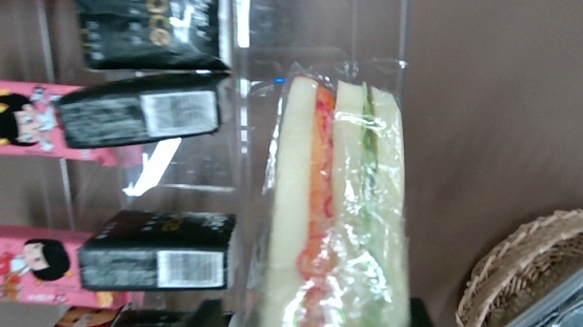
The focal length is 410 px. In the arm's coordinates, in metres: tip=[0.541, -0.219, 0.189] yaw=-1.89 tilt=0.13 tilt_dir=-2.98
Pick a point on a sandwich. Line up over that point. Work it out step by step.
Sandwich: pixel (335, 264)
Going straight down, the gripper lands at: (315, 310)
Offset right in the image: about 0.006 m
Offset up in the image: about 0.028 m
Image right, in the arm's axes = (cos(yaw), sin(yaw)) = (cos(-1.89), sin(-1.89)) = (-0.314, -0.949)
Image up, in the arm's axes = (-sin(yaw), cos(yaw)) = (0.949, -0.314)
Move = offset right * image right + offset up * image up = 0.006 * (-0.314, -0.949) + 0.028 * (0.949, -0.314) = (0.025, -0.014) m
Goal = tip + move = (0.541, -0.219) + (0.025, -0.014) = (0.566, -0.233) m
Distance to move = sqrt(0.025^2 + (-0.014)^2) = 0.029 m
Lined up before moving (within 0.02 m)? 0.029 >= 0.02, so no
